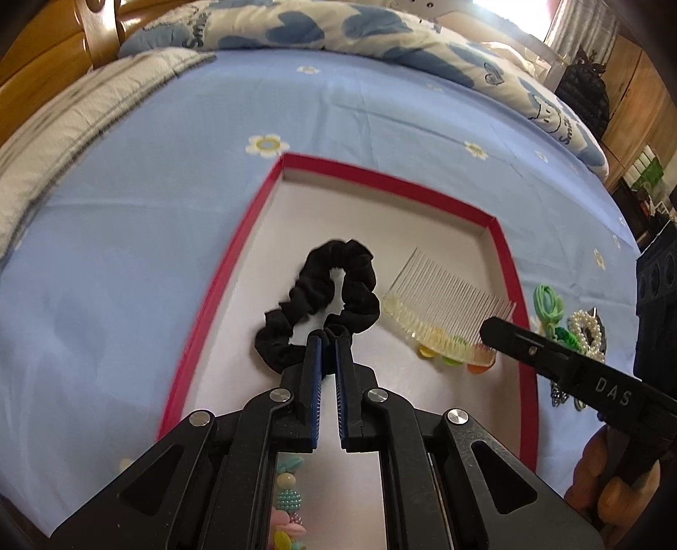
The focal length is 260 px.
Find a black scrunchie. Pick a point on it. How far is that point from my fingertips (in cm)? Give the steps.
Where the fingertips would meet: at (326, 347), depth ≈ 13.1 cm
Black scrunchie: at (311, 295), depth ≈ 14.6 cm
Ahead = object depth − fingertip depth = 14.6 − 13.1 = 1.5 cm
Right of the fingertips ≈ -0.8 cm
Down from the fingertips ≈ -2.6 cm
Straight-line distance = √(ahead² + right² + down²) = √(1.5² + (-0.8)² + (-2.6)²) = 3.1 cm
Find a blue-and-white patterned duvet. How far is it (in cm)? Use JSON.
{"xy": [109, 273], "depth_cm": 14.4}
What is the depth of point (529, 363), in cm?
10.3
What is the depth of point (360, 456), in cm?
11.6
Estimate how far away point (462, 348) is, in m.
0.146
